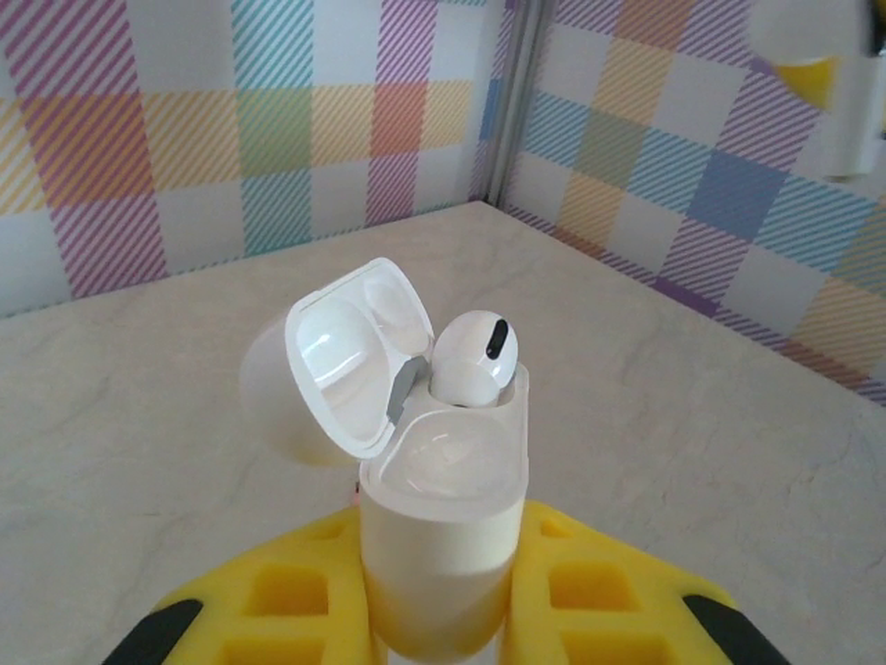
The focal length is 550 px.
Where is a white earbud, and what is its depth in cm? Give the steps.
Location: (475, 352)
Opposite edges: (432, 353), (516, 364)
Size in the image = √((516 − 432)² + (364 − 353)²) = 85 px
Actual size ≈ 1.5 cm
Depth = focal length × actual size ÷ size in the image = 550 × 1.5 ÷ 85 = 9.7 cm
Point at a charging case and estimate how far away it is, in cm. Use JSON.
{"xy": [334, 374], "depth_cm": 7.1}
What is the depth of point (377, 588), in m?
0.067
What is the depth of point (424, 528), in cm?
6.0
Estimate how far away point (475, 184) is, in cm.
86.4
